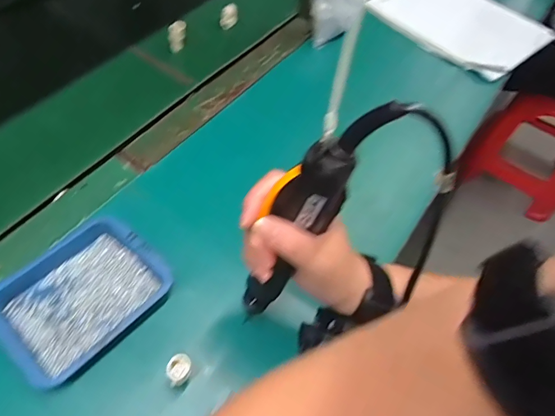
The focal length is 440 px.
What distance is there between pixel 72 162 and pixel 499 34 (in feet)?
2.66

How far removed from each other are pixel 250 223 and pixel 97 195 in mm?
279

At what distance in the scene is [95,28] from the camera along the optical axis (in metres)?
0.74

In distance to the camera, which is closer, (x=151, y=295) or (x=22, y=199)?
(x=151, y=295)

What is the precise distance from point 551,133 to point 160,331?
1664mm

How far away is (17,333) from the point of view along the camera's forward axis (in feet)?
1.28

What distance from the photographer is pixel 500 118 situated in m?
1.35

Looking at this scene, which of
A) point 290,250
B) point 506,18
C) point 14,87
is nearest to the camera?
point 290,250

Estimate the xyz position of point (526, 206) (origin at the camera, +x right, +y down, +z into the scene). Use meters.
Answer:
(0.816, -0.005, 1.510)

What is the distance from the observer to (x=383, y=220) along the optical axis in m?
0.57

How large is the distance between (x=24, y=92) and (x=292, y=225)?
2.135ft

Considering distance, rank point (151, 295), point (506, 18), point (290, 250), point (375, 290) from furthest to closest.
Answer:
point (506, 18), point (151, 295), point (375, 290), point (290, 250)

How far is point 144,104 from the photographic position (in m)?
0.61

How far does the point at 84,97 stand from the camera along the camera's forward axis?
56.6 centimetres

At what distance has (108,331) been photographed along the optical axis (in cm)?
40.9

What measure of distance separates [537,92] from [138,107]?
111.4 cm

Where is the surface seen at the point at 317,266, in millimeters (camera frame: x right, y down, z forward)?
(27, 40, 303)

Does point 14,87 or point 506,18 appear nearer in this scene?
point 14,87

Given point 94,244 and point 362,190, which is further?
point 362,190

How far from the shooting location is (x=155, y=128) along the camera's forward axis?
0.58 metres

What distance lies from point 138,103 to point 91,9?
0.28m

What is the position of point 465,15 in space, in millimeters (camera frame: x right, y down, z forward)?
(367, -378, 889)

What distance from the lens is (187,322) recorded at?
17.51 inches
